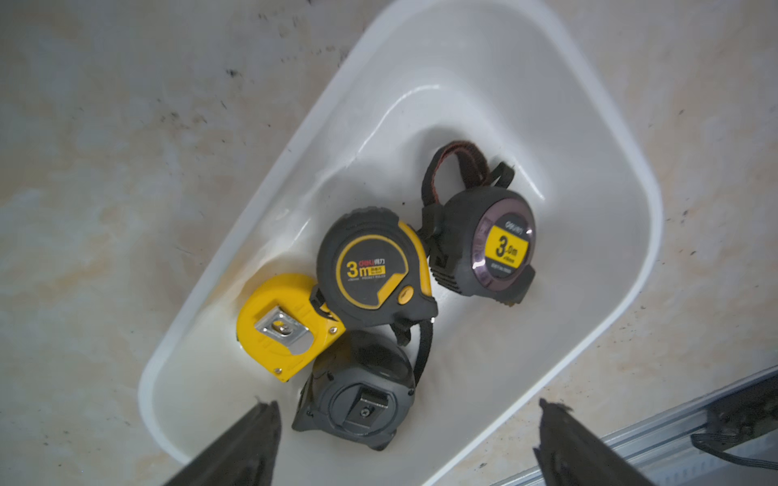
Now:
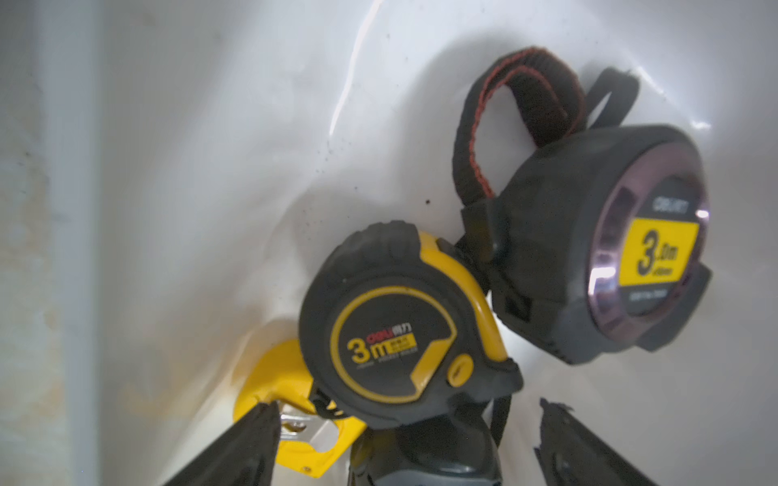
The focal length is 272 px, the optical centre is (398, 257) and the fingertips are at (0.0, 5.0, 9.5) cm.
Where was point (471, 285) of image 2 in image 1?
[420, 247]
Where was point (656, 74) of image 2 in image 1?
[527, 171]
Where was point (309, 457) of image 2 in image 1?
[284, 359]
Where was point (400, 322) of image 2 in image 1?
[379, 257]
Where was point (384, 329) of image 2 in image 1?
[370, 259]
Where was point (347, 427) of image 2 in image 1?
[319, 338]
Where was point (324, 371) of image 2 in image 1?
[328, 278]
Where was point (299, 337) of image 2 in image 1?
[318, 254]
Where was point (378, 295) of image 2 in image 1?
[371, 238]
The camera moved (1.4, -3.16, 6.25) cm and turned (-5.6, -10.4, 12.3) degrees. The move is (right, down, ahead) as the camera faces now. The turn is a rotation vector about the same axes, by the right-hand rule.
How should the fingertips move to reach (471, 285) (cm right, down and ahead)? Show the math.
Same point in image 1: (420, 247)
Lens distortion: small
Without the rotation = (420, 247) rotated by (5.6, 10.4, -12.3) degrees = (465, 209)
Disparity in y = 209 - 285 = -76 px
Pixels from centre = 209 - 257 = -48 px
Depth = (focal length * move down - pixels from centre * move ahead) / disparity = (272 * (-3.16) - (-48) * 6.25) / (-76) = (-859.52 - (-300)) / (-76) = -559.52 / (-76) = 7.4 cm
Right of the camera = (x - centre x) * depth / focal length = (471 - 398) * 7.4 / 272 = 2.0 cm
Down from the camera = (y - centre y) * depth / focal length = (285 - 257) * 7.4 / 272 = 0.8 cm
Offset = (right, down, depth) - fingertips = (2.0, 0.8, 7.4) - (0.0, 5.0, 9.5) = (2.0, -4.2, -2.1) cm
Between the fingers? no
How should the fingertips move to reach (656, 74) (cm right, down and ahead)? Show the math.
Same point in image 1: (527, 171)
Lens distortion: small
Without the rotation = (527, 171) rotated by (5.6, 10.4, -12.3) degrees = (572, 94)
Disparity in x = 572 - 656 = -84 px
Pixels from centre = 572 - 398 = 174 px
Depth = (focal length * move right - pixels from centre * move ahead) / disparity = (272 * 1.4 - 174 * 6.25) / (-84) = (380.8 - 1087.5) / (-84) = -706.7 / (-84) = 8.4 cm
Right of the camera ≈ 8.0 cm
Down from the camera ≈ -5.4 cm
Offset = (right, down, depth) - fingertips = (8.0, -5.4, 8.4) - (0.0, 5.0, 9.5) = (8.0, -10.4, -1.1) cm
Between the fingers? no
